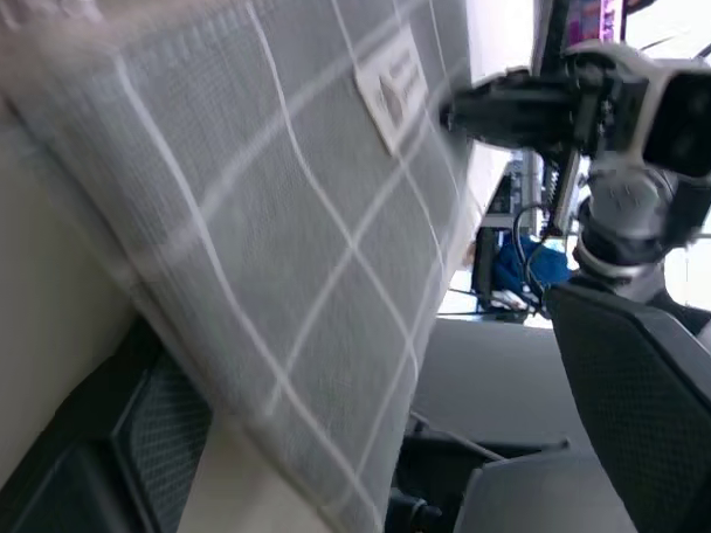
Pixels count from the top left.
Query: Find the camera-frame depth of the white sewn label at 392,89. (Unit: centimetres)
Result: approximately 13.1 cm
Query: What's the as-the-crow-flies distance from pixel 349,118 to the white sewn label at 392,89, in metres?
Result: approximately 0.031 m
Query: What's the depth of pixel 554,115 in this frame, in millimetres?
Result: approximately 204 mm
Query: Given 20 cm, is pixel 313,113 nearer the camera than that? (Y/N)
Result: Y
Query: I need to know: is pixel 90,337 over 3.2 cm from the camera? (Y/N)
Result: Y
